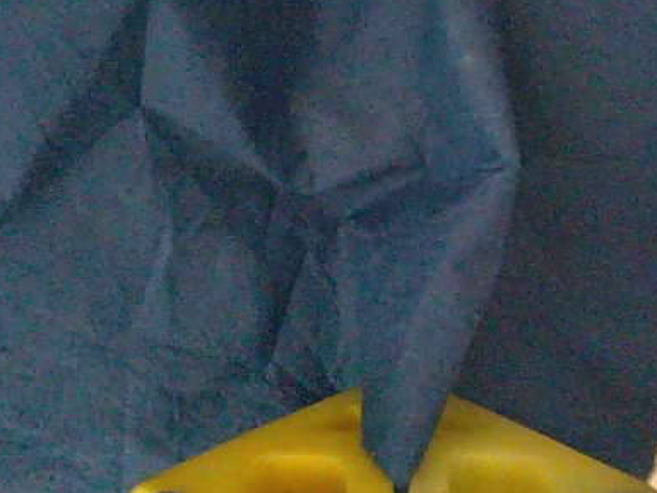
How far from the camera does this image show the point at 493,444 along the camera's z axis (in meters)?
0.07

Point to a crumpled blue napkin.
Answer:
(358, 113)

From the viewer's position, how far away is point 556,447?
0.07 m

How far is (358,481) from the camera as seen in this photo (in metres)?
0.07

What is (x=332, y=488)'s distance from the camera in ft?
0.25

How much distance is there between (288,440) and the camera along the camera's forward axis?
7.8 centimetres
